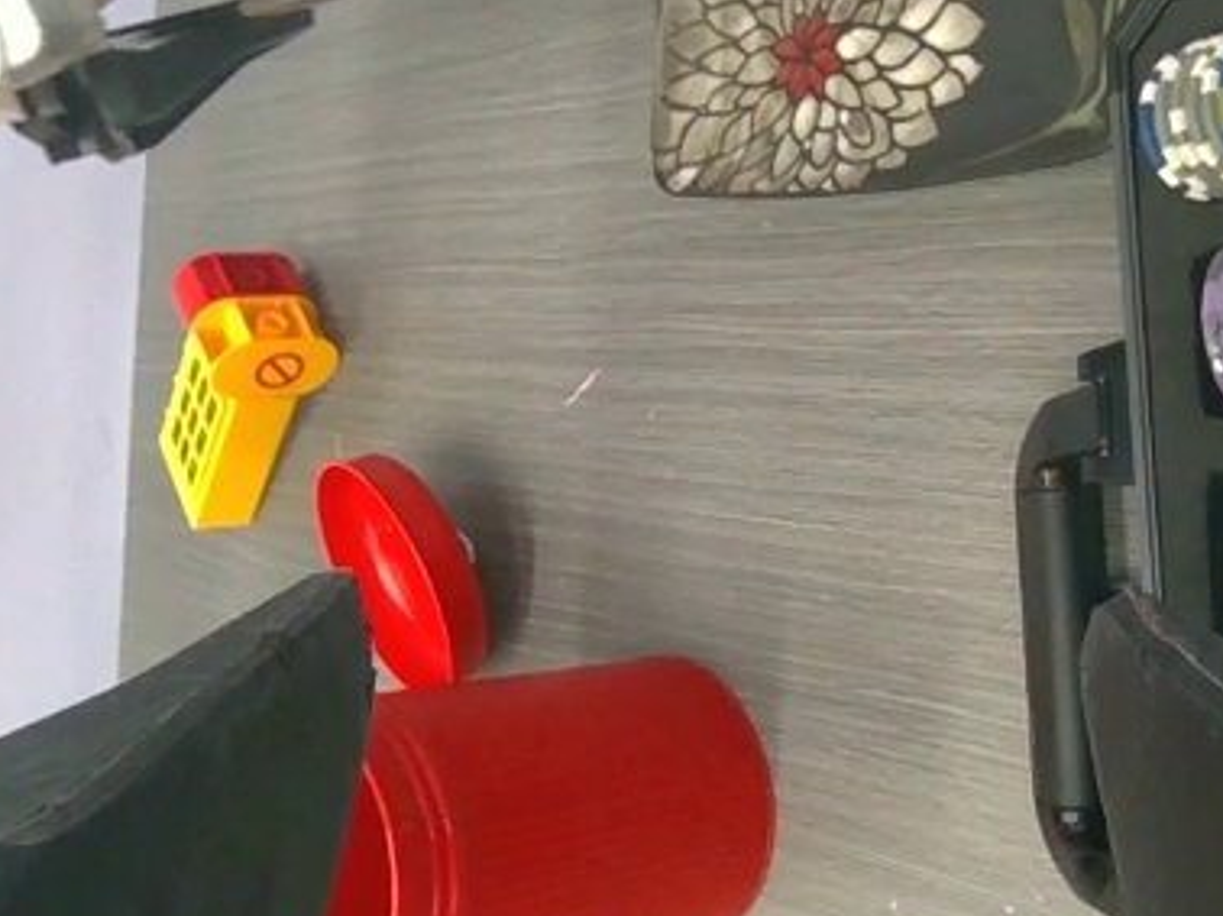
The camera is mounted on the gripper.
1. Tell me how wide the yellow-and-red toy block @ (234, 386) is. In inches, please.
2.6 in
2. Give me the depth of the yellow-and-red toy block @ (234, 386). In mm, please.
675 mm
